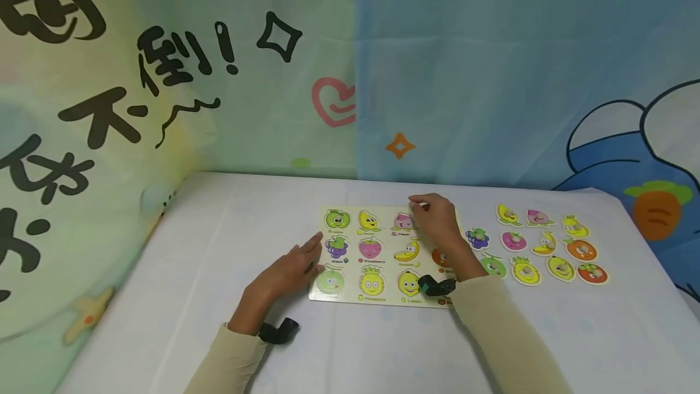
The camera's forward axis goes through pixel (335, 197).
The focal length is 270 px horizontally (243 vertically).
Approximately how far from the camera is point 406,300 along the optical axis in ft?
1.552

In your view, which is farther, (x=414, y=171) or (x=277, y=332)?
(x=414, y=171)

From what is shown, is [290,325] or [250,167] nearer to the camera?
[290,325]

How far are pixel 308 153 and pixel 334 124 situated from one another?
0.115 m

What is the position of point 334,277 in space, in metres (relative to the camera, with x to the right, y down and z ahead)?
(-0.002, 0.165, 0.507)

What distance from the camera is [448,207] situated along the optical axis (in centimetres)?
47.7

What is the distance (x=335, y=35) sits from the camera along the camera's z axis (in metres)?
0.420

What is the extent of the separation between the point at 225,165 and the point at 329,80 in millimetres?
334

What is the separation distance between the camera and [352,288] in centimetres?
49.2

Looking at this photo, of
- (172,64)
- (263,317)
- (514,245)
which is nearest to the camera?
(263,317)

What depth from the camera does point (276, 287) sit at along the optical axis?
0.420 m

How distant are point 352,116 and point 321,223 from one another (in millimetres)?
249

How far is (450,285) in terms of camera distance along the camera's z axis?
0.431 m

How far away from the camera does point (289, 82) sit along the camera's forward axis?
0.481 meters

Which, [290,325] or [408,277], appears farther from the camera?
[408,277]

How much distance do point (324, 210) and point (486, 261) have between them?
0.340 metres

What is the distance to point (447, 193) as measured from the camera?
63.3 cm

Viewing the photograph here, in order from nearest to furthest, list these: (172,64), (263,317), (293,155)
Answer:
(263,317) < (172,64) < (293,155)

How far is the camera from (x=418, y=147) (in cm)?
58.3

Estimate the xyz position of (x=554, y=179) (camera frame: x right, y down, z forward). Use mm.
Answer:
(504, -46, 628)

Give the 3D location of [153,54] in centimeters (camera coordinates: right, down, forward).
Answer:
(-29.4, -25.6, 43.9)

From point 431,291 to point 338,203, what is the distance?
10.91 inches

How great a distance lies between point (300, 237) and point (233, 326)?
8.74 inches
